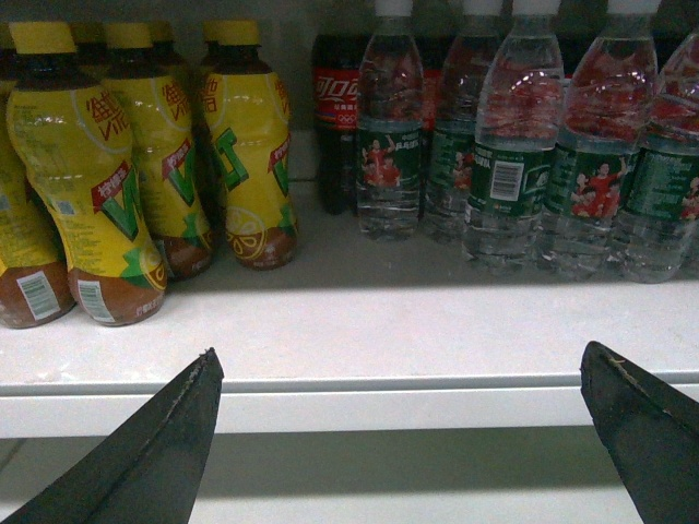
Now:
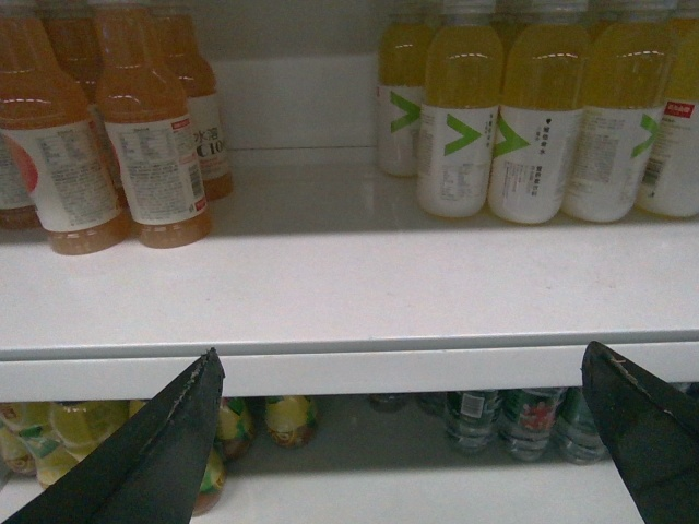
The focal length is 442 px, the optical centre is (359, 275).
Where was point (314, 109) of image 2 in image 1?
out of view
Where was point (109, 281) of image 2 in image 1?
out of view
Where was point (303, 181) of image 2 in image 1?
out of view
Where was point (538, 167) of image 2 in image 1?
out of view
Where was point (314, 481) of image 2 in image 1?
[288, 298]
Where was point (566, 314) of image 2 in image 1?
out of view
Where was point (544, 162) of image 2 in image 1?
out of view
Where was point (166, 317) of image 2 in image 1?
out of view
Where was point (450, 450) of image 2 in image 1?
[471, 273]
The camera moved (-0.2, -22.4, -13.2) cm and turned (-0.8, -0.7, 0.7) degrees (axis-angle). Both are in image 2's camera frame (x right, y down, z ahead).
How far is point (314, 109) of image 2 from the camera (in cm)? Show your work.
In image 1: out of view, so can't triangulate
Estimated depth: about 52.1 cm
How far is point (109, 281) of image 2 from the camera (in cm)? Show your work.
In image 1: out of view, so can't triangulate
Estimated depth: about 33.4 cm
